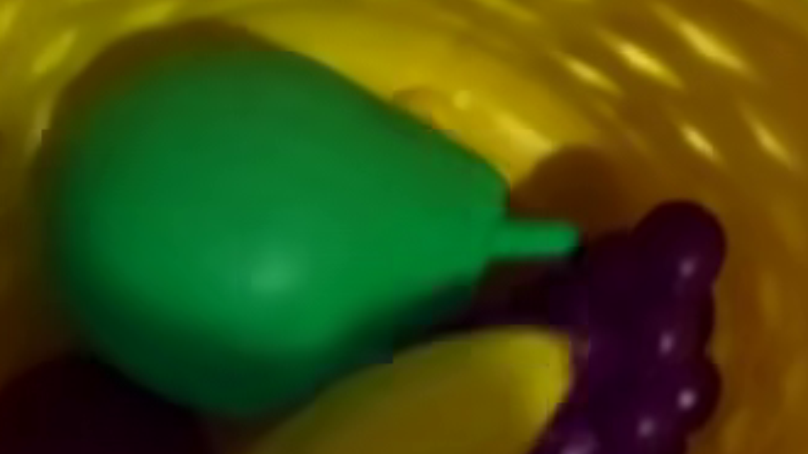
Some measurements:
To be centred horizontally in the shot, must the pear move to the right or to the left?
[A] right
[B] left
A
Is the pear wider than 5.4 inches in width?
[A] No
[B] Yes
A
